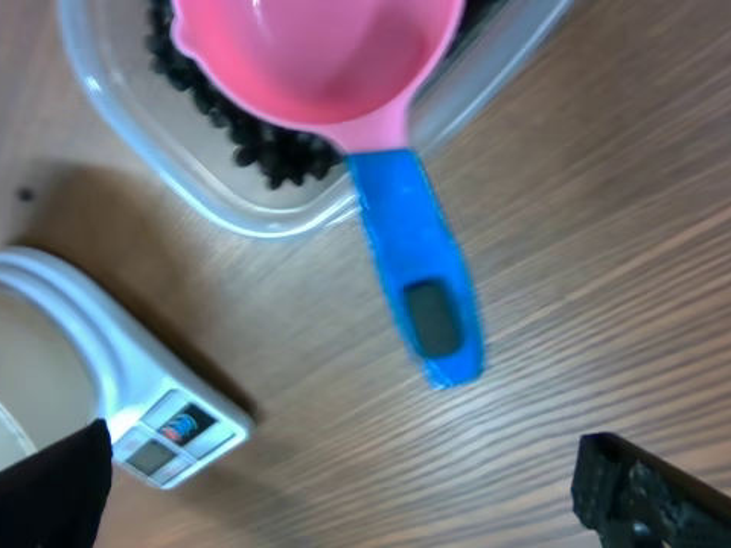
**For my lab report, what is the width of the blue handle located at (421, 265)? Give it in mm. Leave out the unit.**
24

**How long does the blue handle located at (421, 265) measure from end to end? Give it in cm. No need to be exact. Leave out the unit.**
7

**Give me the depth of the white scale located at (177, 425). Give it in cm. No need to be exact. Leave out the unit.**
36

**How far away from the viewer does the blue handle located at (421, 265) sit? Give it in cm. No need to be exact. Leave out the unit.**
14

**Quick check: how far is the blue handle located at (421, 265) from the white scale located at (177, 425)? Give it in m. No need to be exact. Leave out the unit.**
0.29

